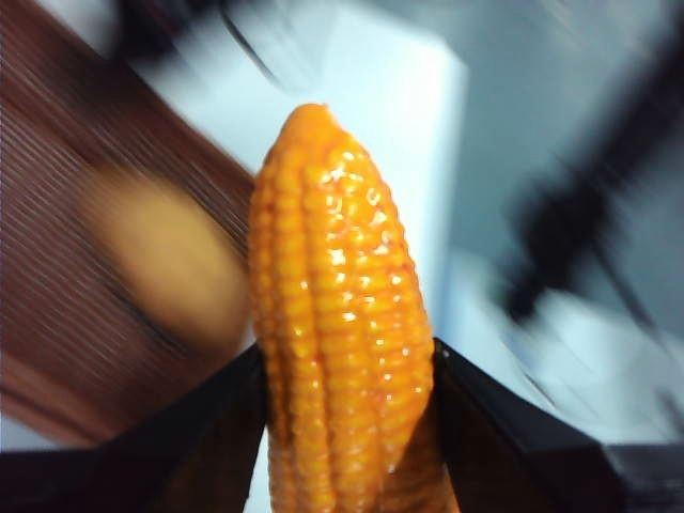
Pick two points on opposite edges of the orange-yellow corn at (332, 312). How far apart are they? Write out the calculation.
True size ≈ 4.1 cm
Endpoints: (253, 320), (422, 304)
Size in pixels = sqrt((422 - 253)^2 + (320 - 304)^2) = 170 px
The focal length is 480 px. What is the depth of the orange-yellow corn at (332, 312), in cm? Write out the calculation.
Distance = focal length * true size / size in pixels = 480 * 4.1 / 170 = 11.6 cm
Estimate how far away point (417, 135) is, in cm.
57.2
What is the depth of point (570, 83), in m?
0.737
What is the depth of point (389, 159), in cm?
54.4
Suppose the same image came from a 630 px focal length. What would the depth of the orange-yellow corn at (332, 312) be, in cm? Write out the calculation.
Distance = focal length * true size / size in pixels = 630 * 4.1 / 170 = 15.2 cm
